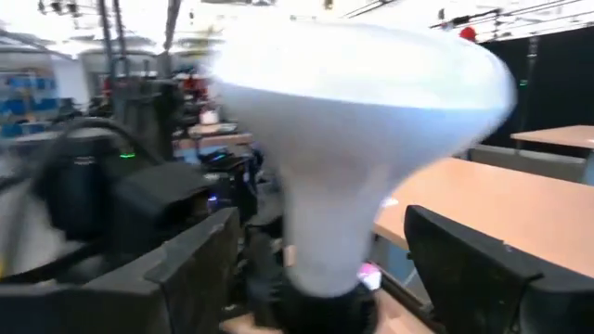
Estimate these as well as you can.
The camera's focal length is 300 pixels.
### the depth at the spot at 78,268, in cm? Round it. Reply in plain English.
The distance from the camera to the spot at 78,268 is 22 centimeters.

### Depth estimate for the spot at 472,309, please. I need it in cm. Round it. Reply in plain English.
The range from the camera to the spot at 472,309 is 7 centimeters.

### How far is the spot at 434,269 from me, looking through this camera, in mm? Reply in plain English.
The spot at 434,269 is at a depth of 88 millimeters.

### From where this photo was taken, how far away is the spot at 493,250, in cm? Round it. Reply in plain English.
Along the camera's viewing axis, the spot at 493,250 is 7 centimeters out.

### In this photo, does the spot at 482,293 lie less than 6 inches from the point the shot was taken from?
Yes

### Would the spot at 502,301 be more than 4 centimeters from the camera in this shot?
Yes

